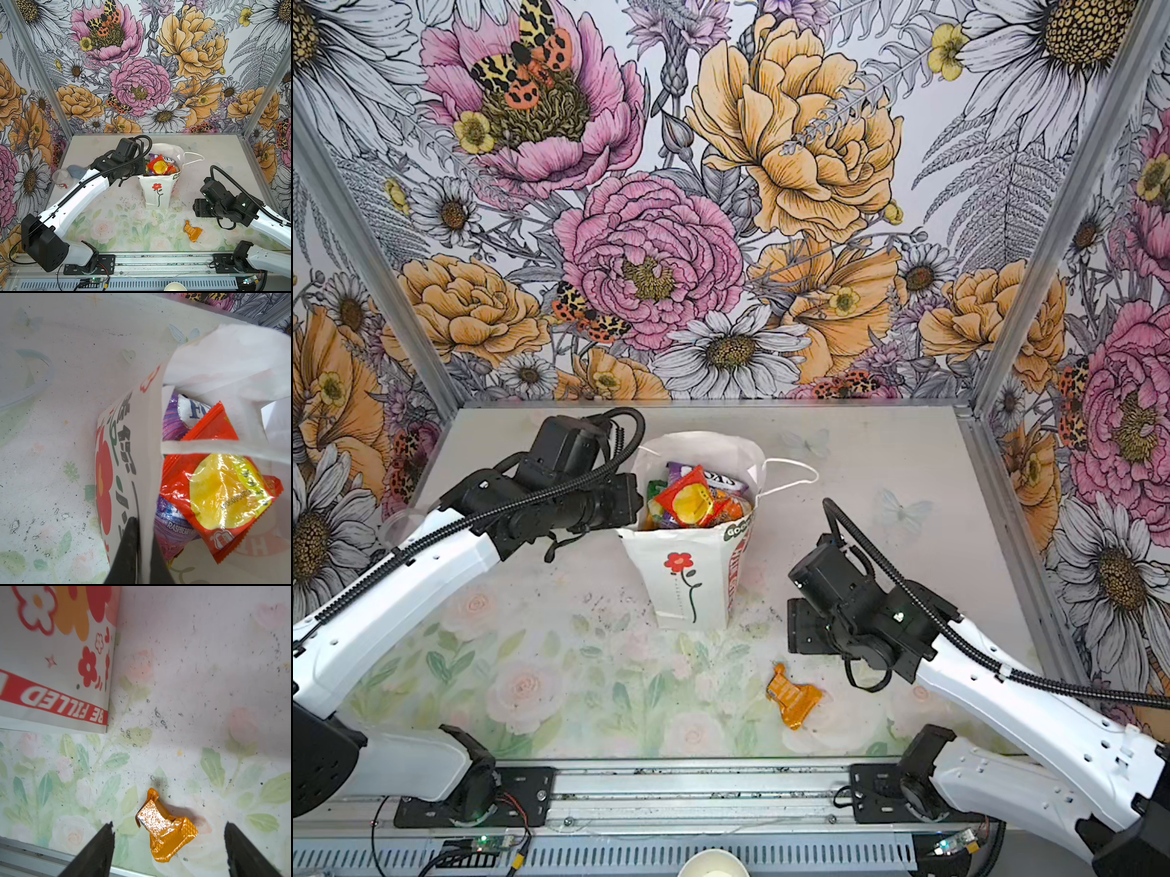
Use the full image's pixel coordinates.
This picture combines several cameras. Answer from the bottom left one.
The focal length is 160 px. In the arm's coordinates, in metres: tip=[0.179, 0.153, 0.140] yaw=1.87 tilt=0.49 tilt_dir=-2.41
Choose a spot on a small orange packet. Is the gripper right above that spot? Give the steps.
Small orange packet: pixel (165, 835)
Spot straight below the gripper: (188, 777)
Gap right in the image: about -0.029 m
Gap up in the image: about -0.070 m
Image right, in the arm's axes = (cos(yaw), sin(yaw)) = (cos(1.87), sin(1.87)) = (-0.295, 0.956)
Image up, in the arm's axes = (-sin(yaw), cos(yaw)) = (-0.956, -0.295)
Move = gap right * image right + gap up * image up = -0.029 * (-0.295, 0.956) + (-0.070) * (-0.956, -0.295) = (0.075, -0.007) m
Goal = tip + move = (0.179, 0.153) + (0.075, -0.007) = (0.254, 0.146) m
Distance to move = sqrt(0.075^2 + (-0.007)^2) = 0.075 m
Lined up (within 0.02 m)? 0.075 >= 0.02, so no
